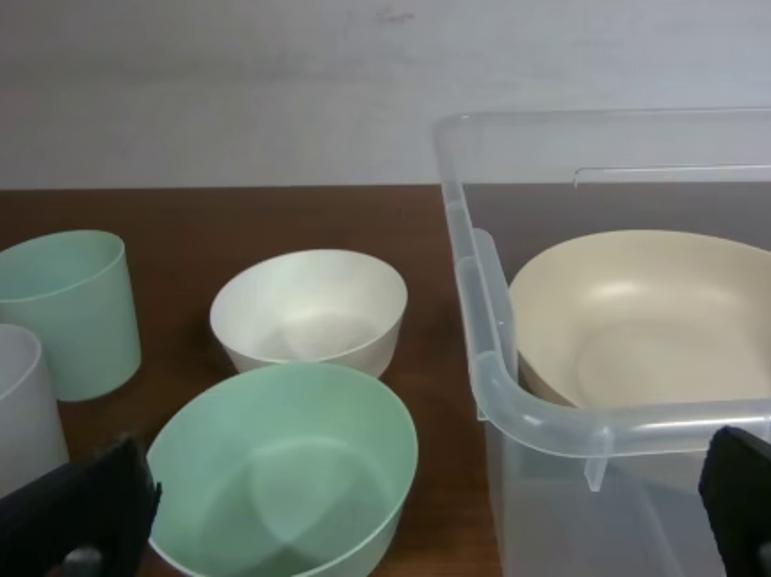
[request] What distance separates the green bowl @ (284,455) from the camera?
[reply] 30.6 cm
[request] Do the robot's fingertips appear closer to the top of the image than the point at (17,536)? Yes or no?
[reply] yes
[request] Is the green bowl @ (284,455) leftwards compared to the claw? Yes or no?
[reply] yes
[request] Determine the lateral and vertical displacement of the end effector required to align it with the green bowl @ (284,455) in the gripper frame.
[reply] 8.0 cm left, 15.6 cm down
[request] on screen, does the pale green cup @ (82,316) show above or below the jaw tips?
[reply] above
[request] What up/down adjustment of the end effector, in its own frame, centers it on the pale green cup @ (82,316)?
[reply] 9.5 cm down
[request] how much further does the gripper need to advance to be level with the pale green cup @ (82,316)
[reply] 19.8 cm
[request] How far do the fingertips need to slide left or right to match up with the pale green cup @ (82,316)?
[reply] 19.3 cm left
